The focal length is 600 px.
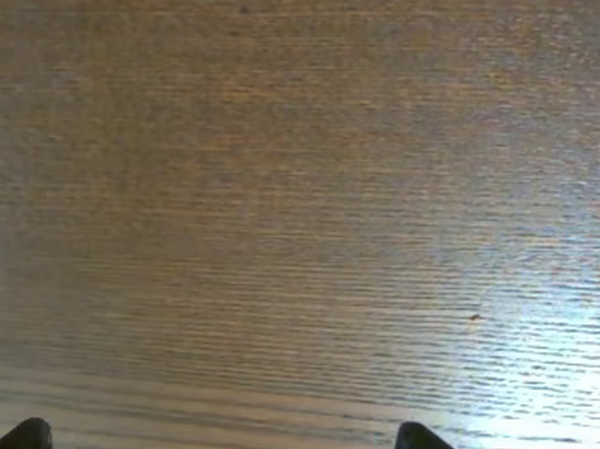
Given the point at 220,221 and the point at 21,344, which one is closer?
the point at 220,221

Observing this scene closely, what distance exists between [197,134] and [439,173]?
72mm

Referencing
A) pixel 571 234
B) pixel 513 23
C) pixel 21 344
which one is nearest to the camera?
pixel 513 23

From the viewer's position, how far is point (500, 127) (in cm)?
17.8

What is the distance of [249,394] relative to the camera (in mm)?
215

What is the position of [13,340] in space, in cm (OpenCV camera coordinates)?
(-10.6, 4.3, 21.1)

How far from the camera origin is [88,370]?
21.4 cm

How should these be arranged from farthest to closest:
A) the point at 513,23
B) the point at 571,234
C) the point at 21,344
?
the point at 21,344 > the point at 571,234 > the point at 513,23

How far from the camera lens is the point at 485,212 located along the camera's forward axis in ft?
0.614

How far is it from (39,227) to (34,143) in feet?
0.095

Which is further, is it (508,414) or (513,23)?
(508,414)

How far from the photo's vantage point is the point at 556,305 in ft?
0.648

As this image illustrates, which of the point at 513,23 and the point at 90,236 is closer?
the point at 513,23

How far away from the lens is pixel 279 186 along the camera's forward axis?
0.186m

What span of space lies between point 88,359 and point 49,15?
0.119m

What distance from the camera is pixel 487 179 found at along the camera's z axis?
18.4 centimetres

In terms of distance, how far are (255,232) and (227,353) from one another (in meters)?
0.047

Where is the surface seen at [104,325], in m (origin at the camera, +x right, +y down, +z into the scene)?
(-0.069, 0.036, 0.207)

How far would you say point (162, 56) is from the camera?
0.566 ft

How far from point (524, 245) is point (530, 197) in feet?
0.050

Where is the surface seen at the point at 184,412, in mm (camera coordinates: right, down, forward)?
(-43, 70, 219)

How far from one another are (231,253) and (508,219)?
0.276 feet

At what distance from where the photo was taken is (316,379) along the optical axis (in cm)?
21.1
